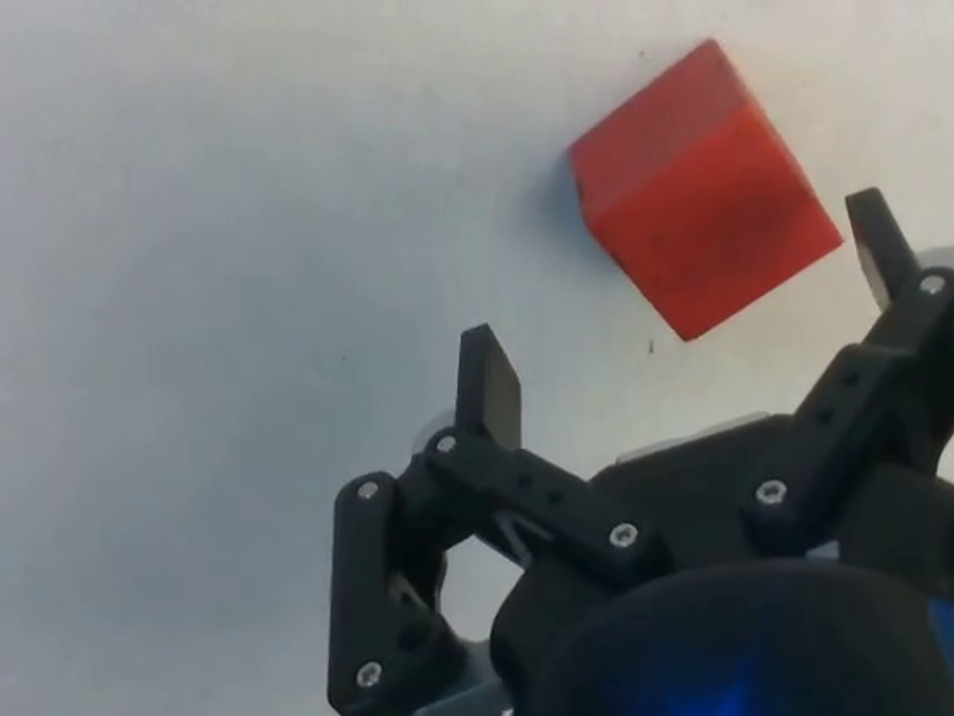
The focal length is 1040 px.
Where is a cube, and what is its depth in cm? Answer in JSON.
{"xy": [704, 190], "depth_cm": 25.5}
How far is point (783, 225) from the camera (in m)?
0.262
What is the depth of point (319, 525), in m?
0.390
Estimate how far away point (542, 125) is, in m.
0.299
